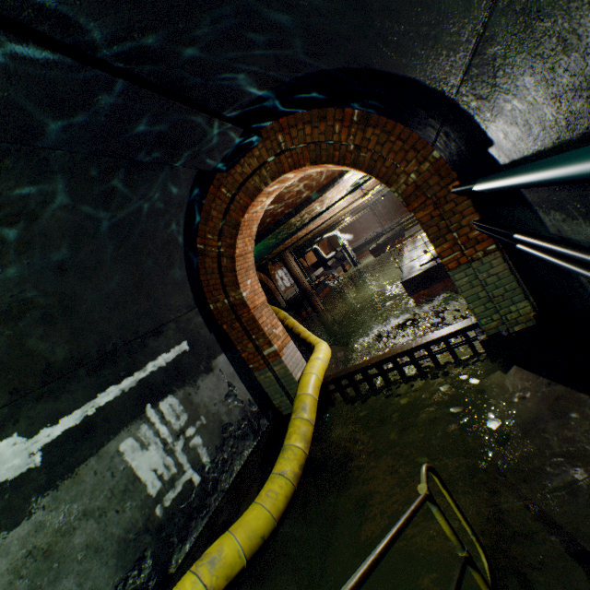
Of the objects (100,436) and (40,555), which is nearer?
(40,555)

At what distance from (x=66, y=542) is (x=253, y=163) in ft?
16.1

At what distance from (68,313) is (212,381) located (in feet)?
7.67

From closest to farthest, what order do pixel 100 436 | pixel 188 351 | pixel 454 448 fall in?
1. pixel 100 436
2. pixel 454 448
3. pixel 188 351

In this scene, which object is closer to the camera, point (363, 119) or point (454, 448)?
point (454, 448)

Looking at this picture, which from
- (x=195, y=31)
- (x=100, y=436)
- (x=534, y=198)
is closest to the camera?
(x=534, y=198)

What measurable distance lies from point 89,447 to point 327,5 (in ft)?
14.3

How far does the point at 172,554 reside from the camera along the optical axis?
3.39 metres

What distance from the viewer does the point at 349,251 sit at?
130 ft

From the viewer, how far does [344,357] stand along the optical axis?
7836 millimetres

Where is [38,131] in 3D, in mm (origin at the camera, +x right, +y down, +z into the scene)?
(-1912, -1219, 2197)

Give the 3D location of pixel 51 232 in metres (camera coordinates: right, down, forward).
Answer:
(-2.47, -0.63, 2.98)

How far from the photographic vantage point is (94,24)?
6.03ft

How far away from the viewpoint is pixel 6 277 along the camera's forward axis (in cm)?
277

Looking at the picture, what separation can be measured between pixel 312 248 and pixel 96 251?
31.5m

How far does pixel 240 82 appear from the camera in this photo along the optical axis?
2.94 metres

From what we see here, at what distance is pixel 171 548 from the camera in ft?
11.2

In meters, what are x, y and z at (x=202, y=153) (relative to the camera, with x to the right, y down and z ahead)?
(-1.18, -1.81, 3.76)

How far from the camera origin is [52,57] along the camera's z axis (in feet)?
5.94

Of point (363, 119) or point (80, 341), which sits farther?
point (363, 119)

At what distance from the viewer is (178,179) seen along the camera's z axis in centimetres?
410

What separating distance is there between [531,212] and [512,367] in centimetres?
264

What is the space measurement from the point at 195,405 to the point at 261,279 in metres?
22.7
